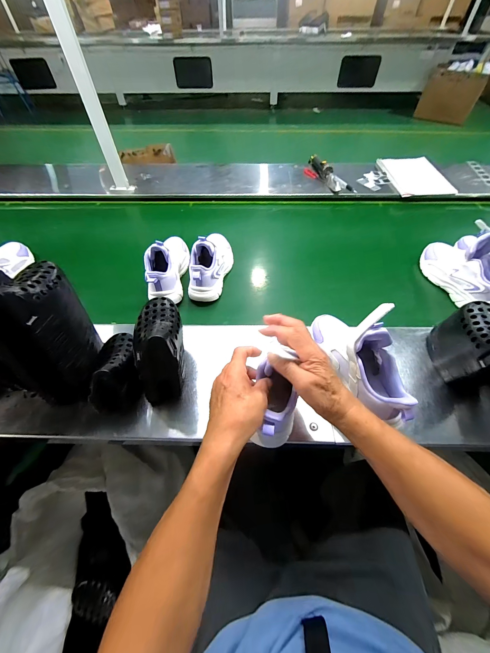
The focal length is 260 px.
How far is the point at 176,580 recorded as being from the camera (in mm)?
232

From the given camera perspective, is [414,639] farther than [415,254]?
No

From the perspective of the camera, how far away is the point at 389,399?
360 mm

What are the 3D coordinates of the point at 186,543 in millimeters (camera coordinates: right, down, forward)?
(-56, 208, 245)

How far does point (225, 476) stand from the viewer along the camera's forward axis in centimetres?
28.3

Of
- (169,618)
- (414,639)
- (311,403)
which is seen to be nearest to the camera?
(169,618)

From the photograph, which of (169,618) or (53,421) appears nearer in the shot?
(169,618)

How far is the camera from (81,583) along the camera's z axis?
617 mm

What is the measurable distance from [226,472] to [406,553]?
0.42m

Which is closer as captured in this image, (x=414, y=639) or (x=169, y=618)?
(x=169, y=618)

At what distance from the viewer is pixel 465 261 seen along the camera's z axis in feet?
1.96

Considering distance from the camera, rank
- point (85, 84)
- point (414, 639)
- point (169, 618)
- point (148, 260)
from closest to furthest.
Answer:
point (169, 618), point (414, 639), point (148, 260), point (85, 84)

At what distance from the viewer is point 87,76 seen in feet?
2.24

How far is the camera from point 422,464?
10.97 inches

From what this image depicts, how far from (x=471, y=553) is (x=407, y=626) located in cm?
29.0

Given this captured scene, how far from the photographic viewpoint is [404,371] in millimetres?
490

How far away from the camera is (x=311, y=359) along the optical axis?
1.083 ft

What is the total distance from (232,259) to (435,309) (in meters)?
0.53

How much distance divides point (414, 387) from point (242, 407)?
35.4 cm

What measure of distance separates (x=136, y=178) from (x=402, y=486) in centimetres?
116.9

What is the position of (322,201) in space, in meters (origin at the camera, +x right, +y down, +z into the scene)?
(0.275, -0.444, 0.908)

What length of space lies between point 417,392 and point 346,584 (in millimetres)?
363

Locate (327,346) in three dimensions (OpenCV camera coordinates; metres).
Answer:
(0.151, 0.037, 0.468)
